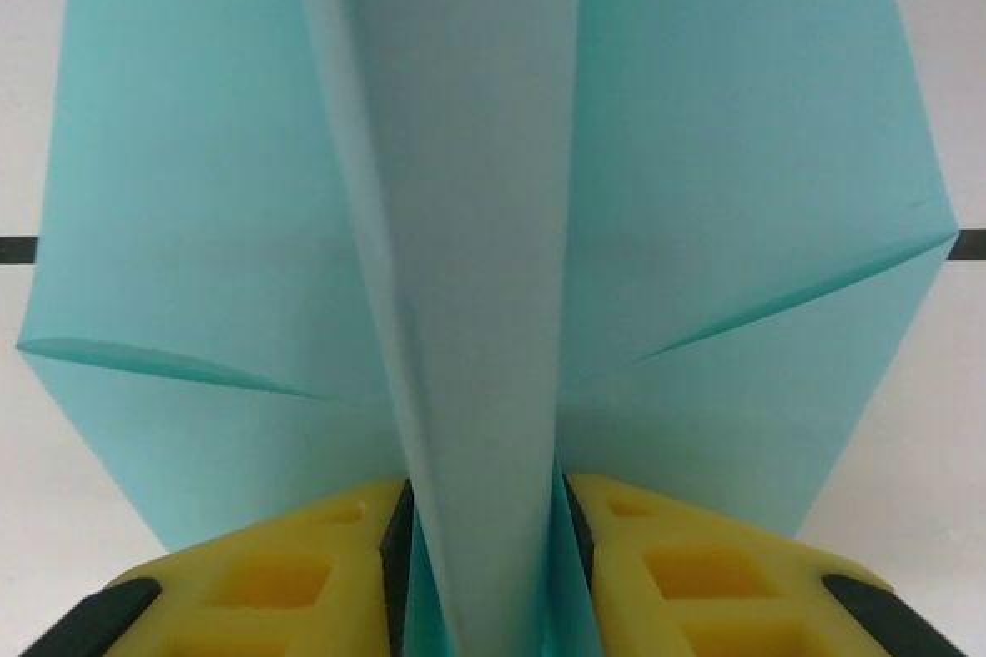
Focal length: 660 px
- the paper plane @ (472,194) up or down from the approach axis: up
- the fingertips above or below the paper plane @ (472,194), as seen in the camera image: below
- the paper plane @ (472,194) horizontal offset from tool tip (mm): left 2
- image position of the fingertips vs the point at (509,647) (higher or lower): higher
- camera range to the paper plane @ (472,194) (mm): 81
